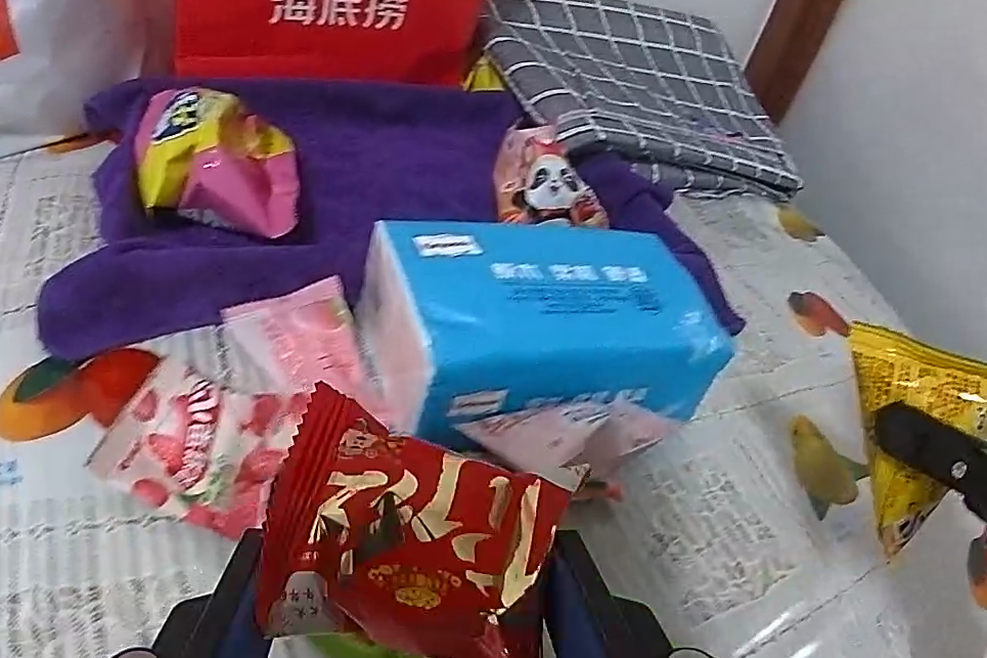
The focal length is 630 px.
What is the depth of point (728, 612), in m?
0.23
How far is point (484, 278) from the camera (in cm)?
24.8
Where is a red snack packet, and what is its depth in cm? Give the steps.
Pixel: (396, 539)
Edge pixels: (269, 502), (537, 579)
Apparent size = sqrt((537 - 269)**2 + (579 - 502)**2) = 279 px
True size ~ 4.9 cm
Depth = focal length * true size / apparent size = 630 * 4.9 / 279 = 11.1 cm
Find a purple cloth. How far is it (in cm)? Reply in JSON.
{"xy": [378, 151], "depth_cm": 41.5}
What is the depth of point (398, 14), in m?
0.40
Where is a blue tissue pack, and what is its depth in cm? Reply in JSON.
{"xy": [475, 317], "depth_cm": 23.4}
